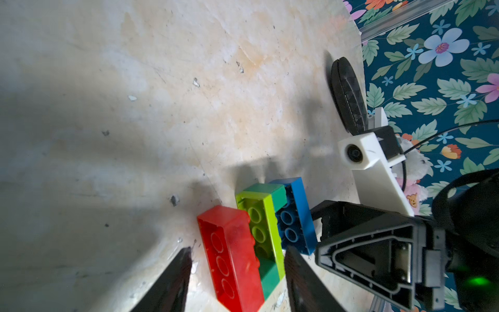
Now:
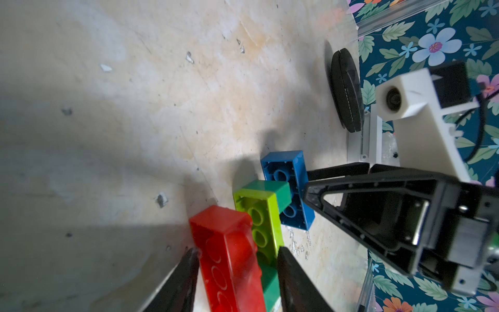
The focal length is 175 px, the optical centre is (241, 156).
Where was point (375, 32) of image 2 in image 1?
[379, 36]
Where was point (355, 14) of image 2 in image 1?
[357, 20]
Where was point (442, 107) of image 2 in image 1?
moved
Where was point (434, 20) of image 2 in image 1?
[440, 22]
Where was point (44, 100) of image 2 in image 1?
[90, 125]
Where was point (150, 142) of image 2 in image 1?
[165, 153]
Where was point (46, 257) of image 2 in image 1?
[92, 241]
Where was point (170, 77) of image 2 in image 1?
[180, 99]
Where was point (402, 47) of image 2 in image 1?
[408, 49]
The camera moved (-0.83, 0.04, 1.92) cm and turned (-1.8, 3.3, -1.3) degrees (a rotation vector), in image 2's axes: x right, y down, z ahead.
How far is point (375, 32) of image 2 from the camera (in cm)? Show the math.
In image 1: (379, 36)
Lens distortion: small, but non-square pixels can throw off triangulation
Estimated depth ≈ 58.5 cm
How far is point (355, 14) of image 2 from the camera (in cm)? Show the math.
In image 1: (357, 20)
Lens distortion: small, but non-square pixels can throw off triangulation
Estimated depth ≈ 55.5 cm
